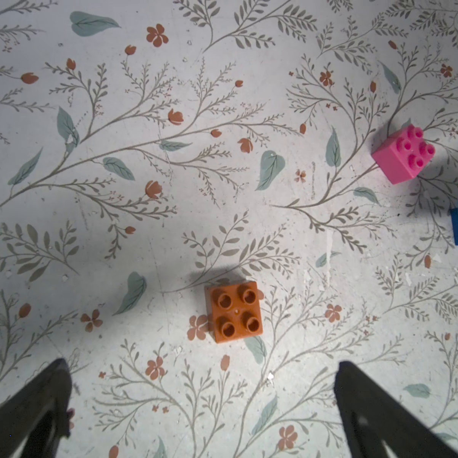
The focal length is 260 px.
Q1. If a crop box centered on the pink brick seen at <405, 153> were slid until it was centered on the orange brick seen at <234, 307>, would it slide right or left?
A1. left

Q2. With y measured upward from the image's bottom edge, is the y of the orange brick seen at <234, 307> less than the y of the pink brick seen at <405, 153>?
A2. yes

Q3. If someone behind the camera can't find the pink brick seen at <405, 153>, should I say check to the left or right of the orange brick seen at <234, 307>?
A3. right

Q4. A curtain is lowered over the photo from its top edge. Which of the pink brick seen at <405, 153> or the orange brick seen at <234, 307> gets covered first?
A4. the pink brick

